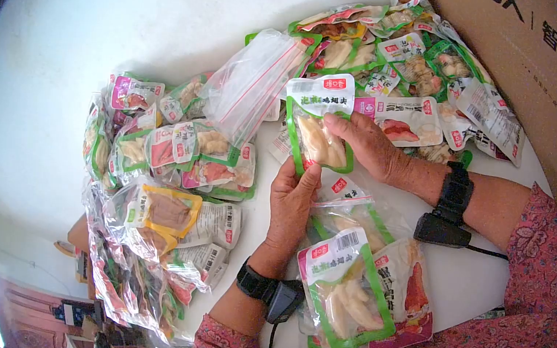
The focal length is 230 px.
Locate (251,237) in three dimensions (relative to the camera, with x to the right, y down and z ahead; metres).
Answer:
(-0.047, 0.107, 0.370)

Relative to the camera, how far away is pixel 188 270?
345 millimetres

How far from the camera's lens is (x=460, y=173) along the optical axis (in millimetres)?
189

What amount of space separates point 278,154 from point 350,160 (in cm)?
14.5

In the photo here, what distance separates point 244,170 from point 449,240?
0.33 meters

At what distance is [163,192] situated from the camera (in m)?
0.36

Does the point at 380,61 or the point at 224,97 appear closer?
the point at 380,61

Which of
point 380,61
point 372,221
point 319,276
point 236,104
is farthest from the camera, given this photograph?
point 236,104

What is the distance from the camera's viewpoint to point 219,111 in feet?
1.27

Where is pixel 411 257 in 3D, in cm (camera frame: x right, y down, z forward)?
(15.3, 9.8, 21.4)

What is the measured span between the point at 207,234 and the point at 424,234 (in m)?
0.31

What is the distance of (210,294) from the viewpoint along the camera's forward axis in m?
0.36

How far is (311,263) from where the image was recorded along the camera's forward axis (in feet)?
0.83

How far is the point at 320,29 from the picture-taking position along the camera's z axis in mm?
358

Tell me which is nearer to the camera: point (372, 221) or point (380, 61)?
point (372, 221)

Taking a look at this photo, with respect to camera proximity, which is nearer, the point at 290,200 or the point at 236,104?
the point at 290,200

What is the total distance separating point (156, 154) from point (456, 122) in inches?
19.39

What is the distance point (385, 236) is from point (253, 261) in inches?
6.91

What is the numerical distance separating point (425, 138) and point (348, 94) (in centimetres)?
13.1

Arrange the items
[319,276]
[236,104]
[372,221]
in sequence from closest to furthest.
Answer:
1. [319,276]
2. [372,221]
3. [236,104]

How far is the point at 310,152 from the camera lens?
0.28m

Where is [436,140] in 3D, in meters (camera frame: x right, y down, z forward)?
(0.210, -0.047, 0.245)

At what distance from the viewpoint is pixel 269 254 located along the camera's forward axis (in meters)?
0.28
